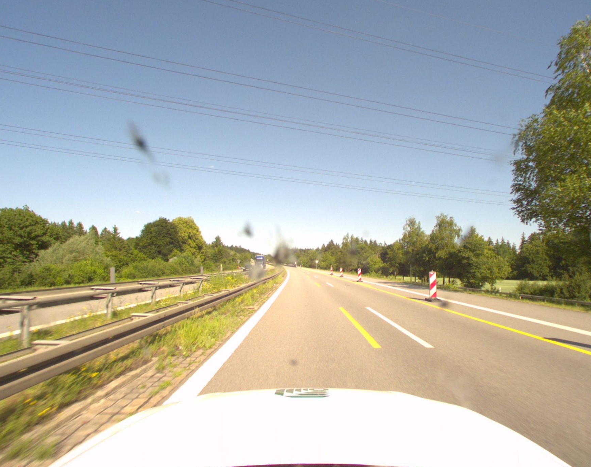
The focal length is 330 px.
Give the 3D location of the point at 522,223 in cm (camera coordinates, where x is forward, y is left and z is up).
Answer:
(1673, -1149, 45)

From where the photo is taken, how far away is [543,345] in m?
5.80

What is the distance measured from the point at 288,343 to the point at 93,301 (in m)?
4.02

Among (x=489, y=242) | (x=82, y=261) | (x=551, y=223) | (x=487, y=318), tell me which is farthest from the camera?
(x=489, y=242)

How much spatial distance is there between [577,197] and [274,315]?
41.4 feet

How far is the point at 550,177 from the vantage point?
13996 mm

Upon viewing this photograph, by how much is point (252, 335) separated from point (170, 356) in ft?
7.47

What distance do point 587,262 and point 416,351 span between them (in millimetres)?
13777

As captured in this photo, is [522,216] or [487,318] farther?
[522,216]

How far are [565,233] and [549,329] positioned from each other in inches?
333

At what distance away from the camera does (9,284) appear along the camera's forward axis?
1891 cm

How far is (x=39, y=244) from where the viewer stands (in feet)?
245

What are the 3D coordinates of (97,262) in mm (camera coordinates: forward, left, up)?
(28102, 16976, -2516)

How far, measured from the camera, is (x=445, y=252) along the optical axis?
215 ft

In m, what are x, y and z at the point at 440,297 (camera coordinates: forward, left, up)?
(14.77, -6.62, -2.89)

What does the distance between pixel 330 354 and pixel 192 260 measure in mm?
52943

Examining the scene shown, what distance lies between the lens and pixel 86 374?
368 cm

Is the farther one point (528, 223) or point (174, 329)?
point (528, 223)

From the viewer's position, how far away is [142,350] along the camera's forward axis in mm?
5000

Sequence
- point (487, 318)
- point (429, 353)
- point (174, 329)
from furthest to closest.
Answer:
point (487, 318), point (174, 329), point (429, 353)

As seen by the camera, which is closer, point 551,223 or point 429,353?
point 429,353

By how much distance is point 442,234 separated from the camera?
222 feet

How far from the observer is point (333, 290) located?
20.0 meters
